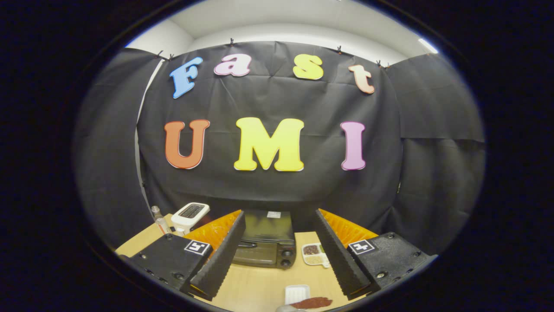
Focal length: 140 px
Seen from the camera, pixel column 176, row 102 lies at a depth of 62.9 cm.
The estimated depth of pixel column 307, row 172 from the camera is 69.6 cm.
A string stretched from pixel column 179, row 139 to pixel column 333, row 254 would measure 87.6 cm.
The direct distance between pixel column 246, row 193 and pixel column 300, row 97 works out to 64.8 cm.
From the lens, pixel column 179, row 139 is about 64.5 cm away.
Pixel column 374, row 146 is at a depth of 69.2 cm.
